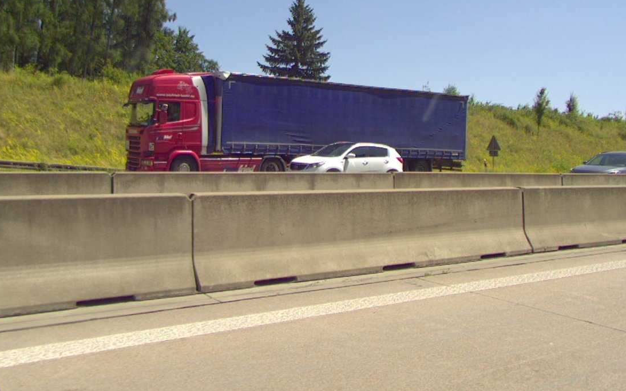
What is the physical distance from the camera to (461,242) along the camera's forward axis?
8808mm

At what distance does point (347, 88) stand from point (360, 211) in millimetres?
16741

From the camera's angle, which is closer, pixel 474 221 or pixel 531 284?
pixel 531 284

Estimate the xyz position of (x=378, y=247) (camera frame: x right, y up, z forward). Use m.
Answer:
(0.84, -0.66, 7.75)

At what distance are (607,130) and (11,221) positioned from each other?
7282 centimetres

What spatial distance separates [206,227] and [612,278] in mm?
5158

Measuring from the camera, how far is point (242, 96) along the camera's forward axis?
20.6 meters

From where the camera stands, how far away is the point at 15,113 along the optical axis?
27.6m

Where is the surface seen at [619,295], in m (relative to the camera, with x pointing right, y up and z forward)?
(3.33, -1.03, 6.84)

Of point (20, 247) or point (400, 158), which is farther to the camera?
point (400, 158)

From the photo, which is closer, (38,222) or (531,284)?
(38,222)

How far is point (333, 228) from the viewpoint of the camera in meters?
7.32

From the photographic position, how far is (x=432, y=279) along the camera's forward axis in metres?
7.11

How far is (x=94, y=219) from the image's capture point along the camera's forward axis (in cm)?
537

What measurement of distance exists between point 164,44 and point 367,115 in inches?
2287

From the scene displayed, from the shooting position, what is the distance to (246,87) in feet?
67.8

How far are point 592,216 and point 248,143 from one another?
1256 cm

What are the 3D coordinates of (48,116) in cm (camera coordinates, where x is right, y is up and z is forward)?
(-1421, 401, 2856)

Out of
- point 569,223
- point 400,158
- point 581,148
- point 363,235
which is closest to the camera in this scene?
point 363,235

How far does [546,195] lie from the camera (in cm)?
1030

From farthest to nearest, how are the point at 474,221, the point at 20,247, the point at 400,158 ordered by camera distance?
1. the point at 400,158
2. the point at 474,221
3. the point at 20,247

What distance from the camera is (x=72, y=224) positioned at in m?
5.24

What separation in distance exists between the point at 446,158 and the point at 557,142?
35.4 meters
